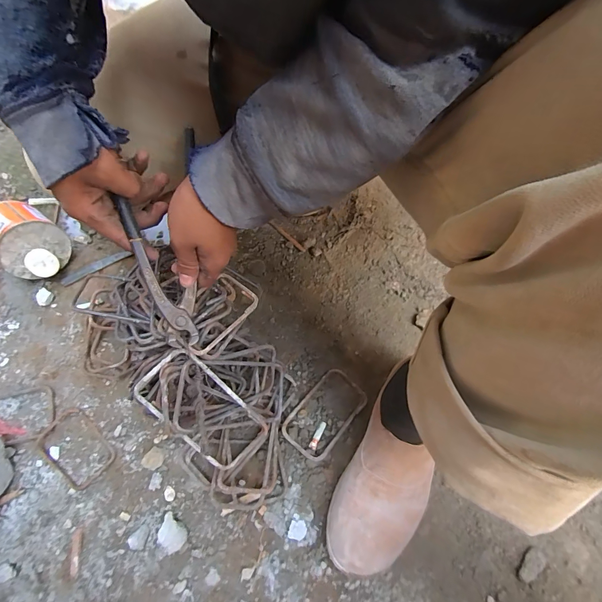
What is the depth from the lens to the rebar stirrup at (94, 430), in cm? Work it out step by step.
Edge pixels: (52, 421), (102, 474)
Real size across the line of sight ≈ 10.0 cm
Size in the image = √((102 − 52)² + (474 − 421)²) = 73 px
Focal length ≈ 340 px
Distance = focal length × real size ÷ size in the image = 340 × 10.0 ÷ 73 = 46.6 cm
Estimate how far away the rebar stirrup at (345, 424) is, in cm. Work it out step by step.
Edge pixels: (354, 382), (296, 449)
Real size across the line of sight ≈ 12.3 cm
Size in the image = √((354 − 296)² + (449 − 382)²) = 89 px
Distance = focal length × real size ÷ size in the image = 340 × 12.3 ÷ 89 = 47.0 cm
